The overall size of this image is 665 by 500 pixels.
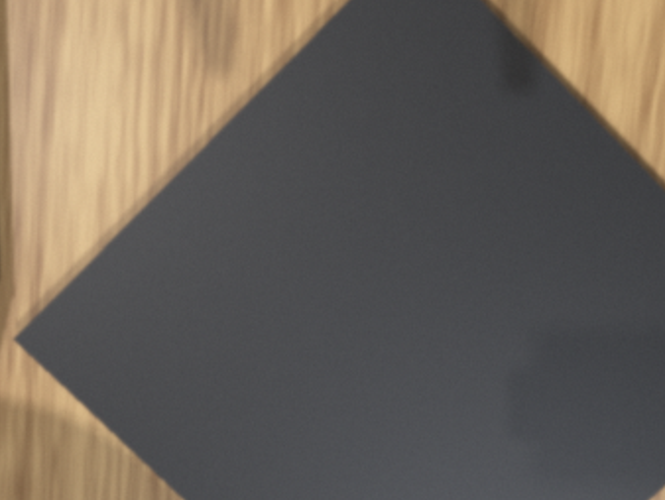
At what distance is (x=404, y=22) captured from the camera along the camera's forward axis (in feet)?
0.552

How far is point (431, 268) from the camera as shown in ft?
0.580

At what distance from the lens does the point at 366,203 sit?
6.91 inches

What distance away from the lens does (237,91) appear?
0.577ft

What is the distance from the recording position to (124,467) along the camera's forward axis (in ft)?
0.631

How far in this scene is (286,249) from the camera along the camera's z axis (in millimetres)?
178

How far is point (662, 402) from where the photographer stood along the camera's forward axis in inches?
7.03

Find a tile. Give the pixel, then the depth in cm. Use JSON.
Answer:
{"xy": [414, 323], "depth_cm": 17.9}

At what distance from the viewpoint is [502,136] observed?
0.561 feet
